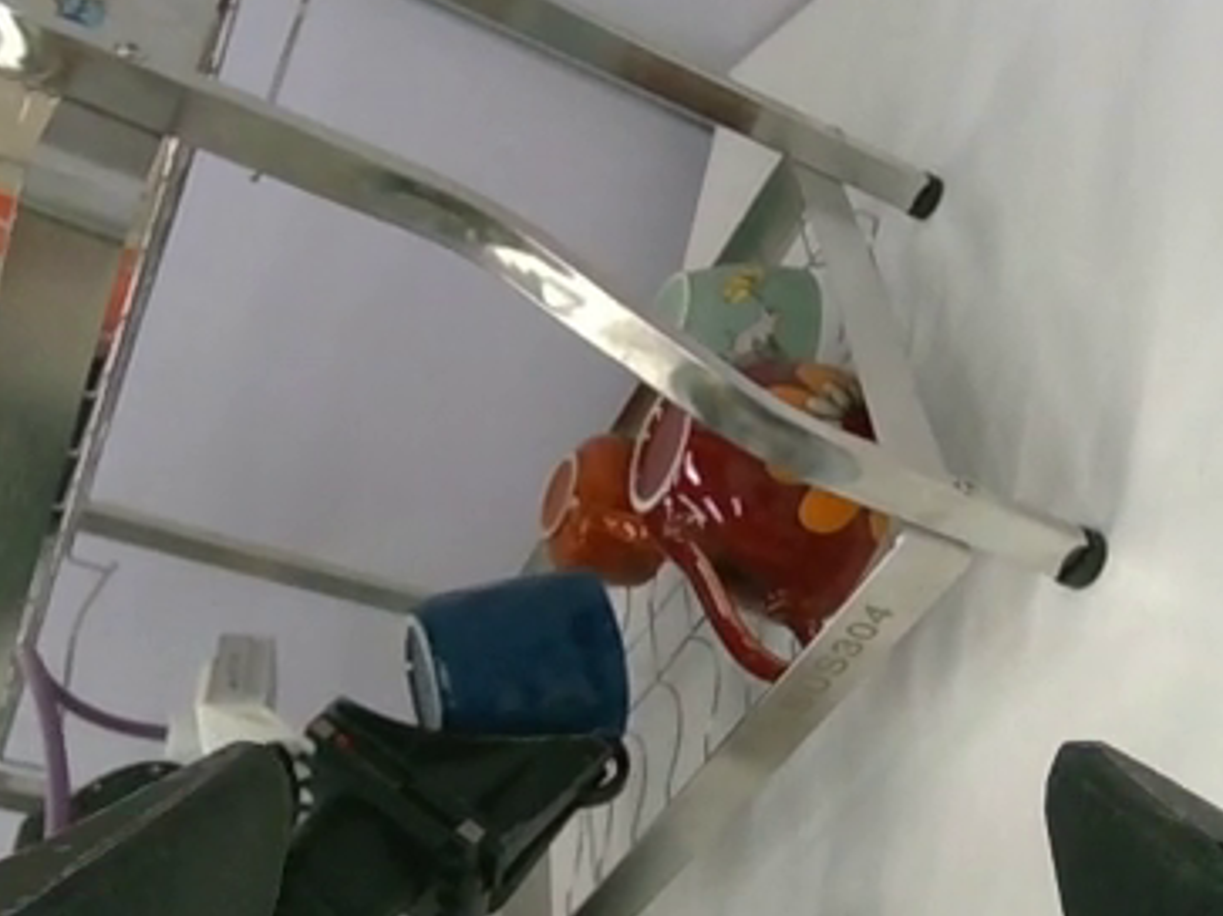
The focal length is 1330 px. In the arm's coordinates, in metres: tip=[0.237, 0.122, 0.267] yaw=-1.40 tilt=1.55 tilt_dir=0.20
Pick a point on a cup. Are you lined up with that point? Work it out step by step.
Cup: pixel (520, 655)
Going straight down, the gripper lands: right of the image
Gap right in the image ≈ -0.331 m
Gap up in the image ≈ 0.251 m
Image right, in the arm's axes = (cos(yaw), sin(yaw)) = (cos(-1.40), sin(-1.40)) = (0.170, -0.985)
Image up, in the arm's axes = (-sin(yaw), cos(yaw)) = (0.985, 0.170)
Move = gap right × image right + gap up × image up = -0.331 × (0.170, -0.985) + 0.251 × (0.985, 0.170) = (0.191, 0.369) m
Goal = tip + move = (0.237, 0.122) + (0.191, 0.369) = (0.428, 0.491) m
Length of the move = √(0.191² + 0.369²) = 0.416 m
Lined up (within 0.02 m)? 0.416 ≥ 0.02, so no
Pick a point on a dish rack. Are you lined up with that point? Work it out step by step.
Dish rack: pixel (146, 102)
Going straight down, the gripper lands: right of the image
Gap right in the image ≈ -0.154 m
Gap up in the image ≈ 0.273 m
Image right, in the arm's axes = (cos(yaw), sin(yaw)) = (cos(-1.40), sin(-1.40)) = (0.170, -0.985)
Image up, in the arm's axes = (-sin(yaw), cos(yaw)) = (0.985, 0.170)
Move = gap right × image right + gap up × image up = -0.154 × (0.170, -0.985) + 0.273 × (0.985, 0.170) = (0.243, 0.198) m
Goal = tip + move = (0.237, 0.122) + (0.243, 0.198) = (0.480, 0.320) m
Length of the move = √(0.243² + 0.198²) = 0.313 m
Lined up (within 0.02 m)? 0.313 ≥ 0.02, so no
